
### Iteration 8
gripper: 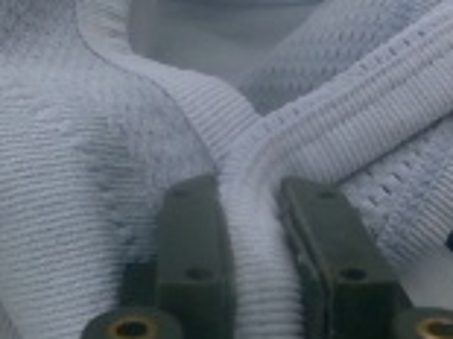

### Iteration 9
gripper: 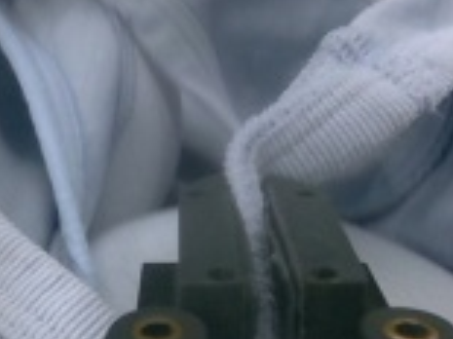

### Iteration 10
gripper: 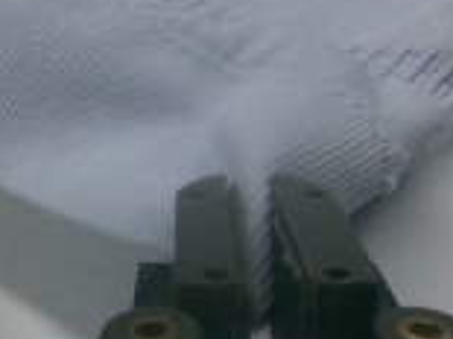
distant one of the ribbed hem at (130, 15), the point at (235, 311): The ribbed hem at (130, 15).
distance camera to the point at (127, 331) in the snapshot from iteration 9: 69 mm.
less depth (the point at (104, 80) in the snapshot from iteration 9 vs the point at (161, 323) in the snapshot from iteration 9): The point at (161, 323) in the snapshot from iteration 9.
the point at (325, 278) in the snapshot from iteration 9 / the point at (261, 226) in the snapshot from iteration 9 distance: 21 mm.
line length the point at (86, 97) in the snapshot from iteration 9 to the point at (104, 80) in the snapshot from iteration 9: 7 mm.
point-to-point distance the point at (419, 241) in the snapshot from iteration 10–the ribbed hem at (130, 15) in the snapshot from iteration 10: 95 mm.
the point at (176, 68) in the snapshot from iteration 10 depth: 151 mm.
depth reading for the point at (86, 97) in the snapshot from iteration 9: 145 mm.
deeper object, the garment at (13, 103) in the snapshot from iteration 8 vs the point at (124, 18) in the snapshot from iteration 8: The point at (124, 18) in the snapshot from iteration 8.
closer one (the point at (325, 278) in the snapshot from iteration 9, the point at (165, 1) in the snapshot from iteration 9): The point at (325, 278) in the snapshot from iteration 9.
